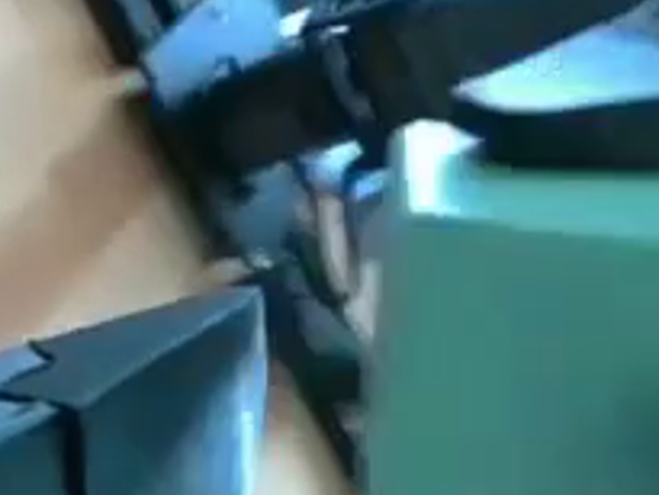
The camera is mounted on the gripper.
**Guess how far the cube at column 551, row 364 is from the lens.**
9.5 centimeters

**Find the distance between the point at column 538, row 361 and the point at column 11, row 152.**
34.3 centimeters

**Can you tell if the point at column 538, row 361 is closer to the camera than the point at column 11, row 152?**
yes

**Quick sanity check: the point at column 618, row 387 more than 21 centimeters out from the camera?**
no

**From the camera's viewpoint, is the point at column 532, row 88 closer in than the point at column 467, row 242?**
no

